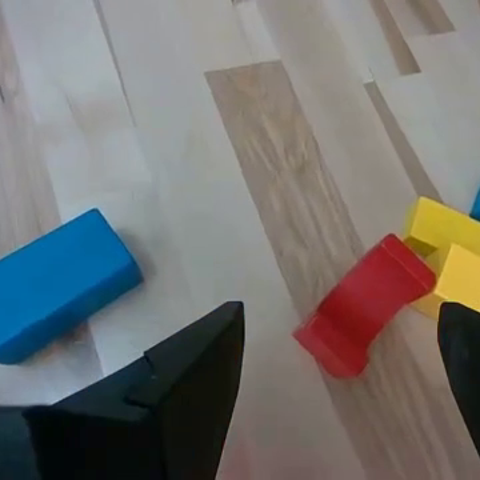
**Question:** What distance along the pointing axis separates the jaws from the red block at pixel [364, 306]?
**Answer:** Roughly 0.085 m ahead of the tips.

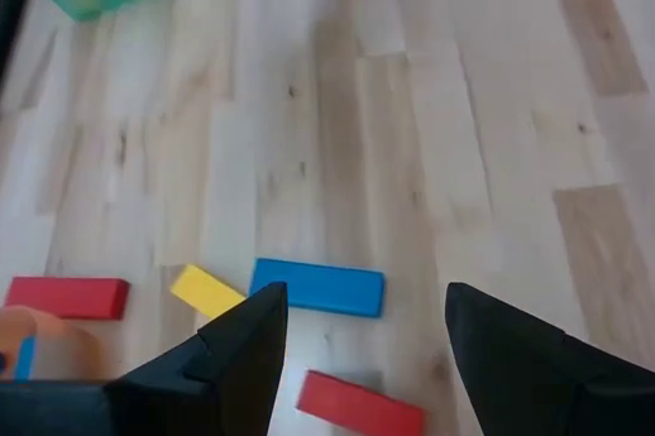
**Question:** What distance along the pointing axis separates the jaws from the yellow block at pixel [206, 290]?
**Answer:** Roughly 0.159 m ahead of the tips.

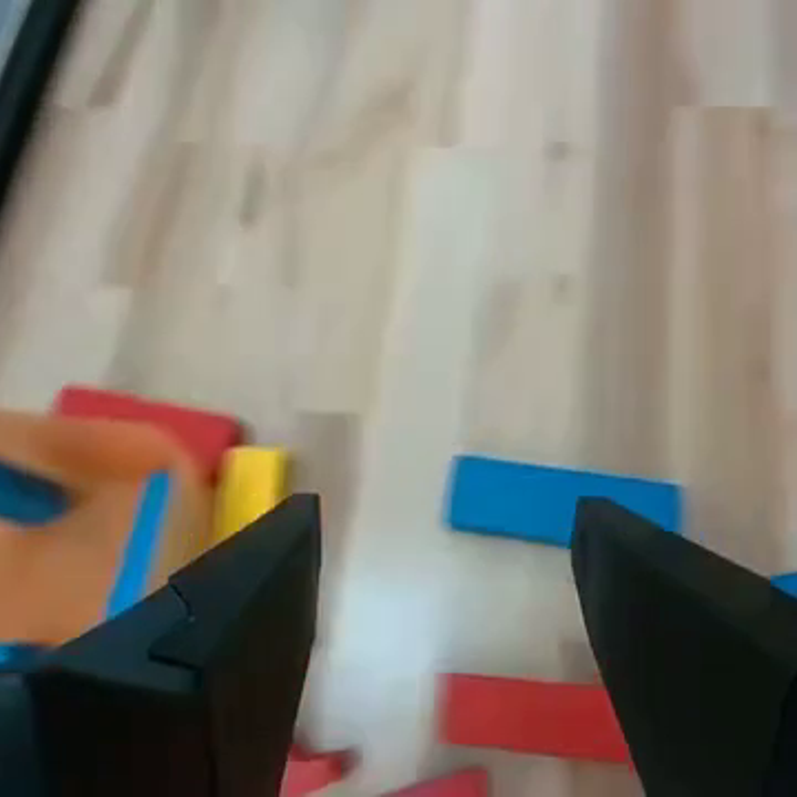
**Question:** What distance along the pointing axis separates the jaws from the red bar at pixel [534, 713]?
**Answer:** Roughly 0.110 m ahead of the tips.

